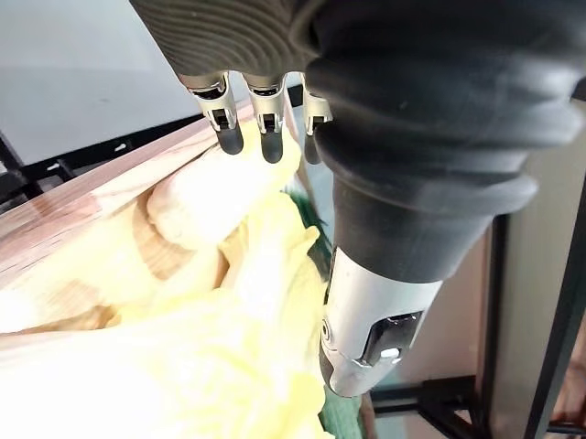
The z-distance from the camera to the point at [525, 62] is 1.7in.
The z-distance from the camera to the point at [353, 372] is 4.3in.
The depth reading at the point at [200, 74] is 3.9in.
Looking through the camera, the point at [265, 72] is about 3.4in away.
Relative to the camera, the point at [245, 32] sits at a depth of 2.7in.
